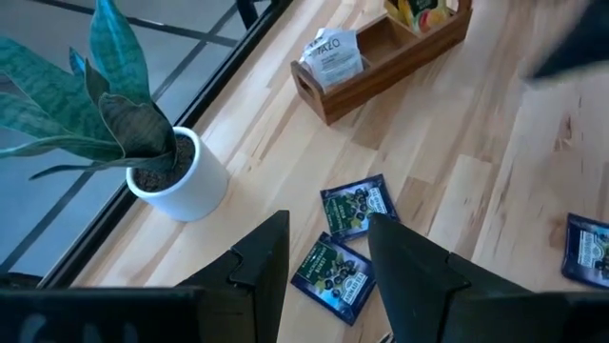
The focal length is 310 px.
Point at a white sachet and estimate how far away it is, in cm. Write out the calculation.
Location: (331, 57)
Edge pixels: (305, 69), (357, 42)
Apparent span = √((357 - 305)² + (69 - 42)²) = 59 px
True span ≈ 7.5 cm
Distance from the camera = focal length × true span / apparent span = 310 × 7.5 / 59 = 39.4 cm
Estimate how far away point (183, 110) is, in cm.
46.4
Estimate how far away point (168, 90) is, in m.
1.964
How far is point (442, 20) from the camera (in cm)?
42.0
